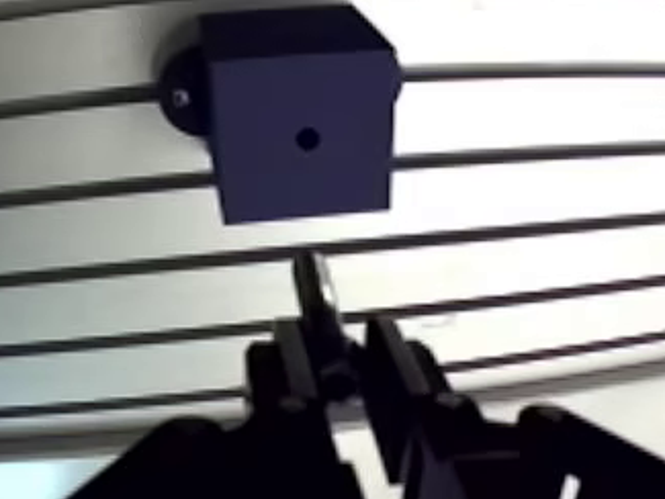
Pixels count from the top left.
nearer of the spot at pixel (549,228) and the block at pixel (299,113) = the block at pixel (299,113)
depth at the spot at pixel (230,7) = 355mm
distance camera to the bolt at pixel (309,289) = 199mm
range the table at pixel (600,146) to the block at pixel (299,113) = 216mm
lens-to-table at pixel (600,146) distance = 445mm
